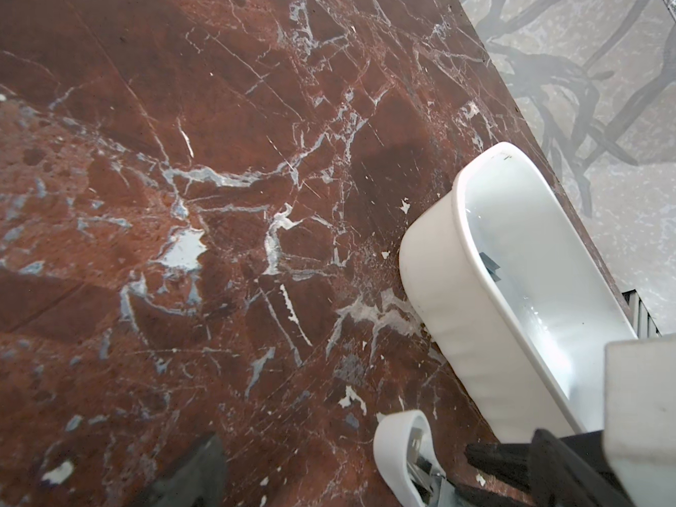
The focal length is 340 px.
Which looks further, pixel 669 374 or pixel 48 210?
pixel 48 210

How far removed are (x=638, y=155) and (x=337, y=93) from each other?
53.6 cm

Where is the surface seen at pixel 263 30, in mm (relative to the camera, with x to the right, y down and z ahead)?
(-48, -139, 235)

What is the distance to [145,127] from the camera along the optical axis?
0.166m

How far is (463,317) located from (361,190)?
0.341ft

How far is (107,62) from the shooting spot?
0.167m

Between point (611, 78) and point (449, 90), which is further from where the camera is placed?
point (611, 78)

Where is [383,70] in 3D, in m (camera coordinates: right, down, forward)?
(0.044, -0.157, 0.311)

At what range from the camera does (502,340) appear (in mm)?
171

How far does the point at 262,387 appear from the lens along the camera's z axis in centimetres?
15.1

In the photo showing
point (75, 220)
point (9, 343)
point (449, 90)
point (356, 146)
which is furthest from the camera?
point (449, 90)

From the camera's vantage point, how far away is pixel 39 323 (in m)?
0.122

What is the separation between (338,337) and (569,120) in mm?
593

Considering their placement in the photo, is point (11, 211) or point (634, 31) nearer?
point (11, 211)

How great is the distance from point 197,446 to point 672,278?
73.1 cm

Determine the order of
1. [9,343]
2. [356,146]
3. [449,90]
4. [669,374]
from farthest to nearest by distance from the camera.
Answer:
[449,90] > [356,146] > [9,343] > [669,374]

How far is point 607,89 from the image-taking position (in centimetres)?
49.6

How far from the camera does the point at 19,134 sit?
0.453 feet

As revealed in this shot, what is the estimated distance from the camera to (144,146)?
162 millimetres

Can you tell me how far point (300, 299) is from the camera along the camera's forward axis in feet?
0.582

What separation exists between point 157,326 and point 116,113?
9.0cm

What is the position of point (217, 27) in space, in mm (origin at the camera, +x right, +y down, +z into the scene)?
(-70, -126, 213)

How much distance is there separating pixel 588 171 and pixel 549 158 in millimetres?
67
